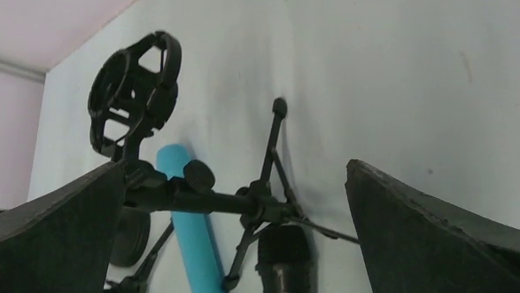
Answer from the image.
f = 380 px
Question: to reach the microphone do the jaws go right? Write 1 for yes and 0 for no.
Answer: 1

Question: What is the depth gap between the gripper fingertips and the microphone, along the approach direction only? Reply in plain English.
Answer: Something like 1.0 inches.

